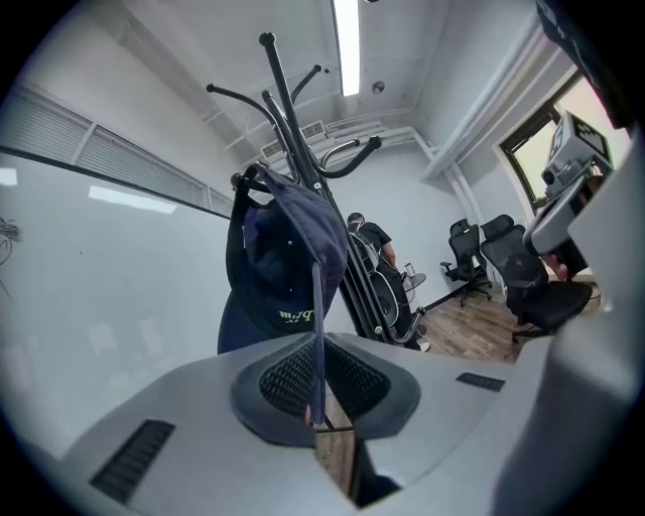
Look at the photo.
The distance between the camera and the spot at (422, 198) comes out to 2.11 m.
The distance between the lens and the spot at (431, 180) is 2.11 m.
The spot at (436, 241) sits 2.05 m from the camera.
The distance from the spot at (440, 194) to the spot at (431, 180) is 0.27 m.
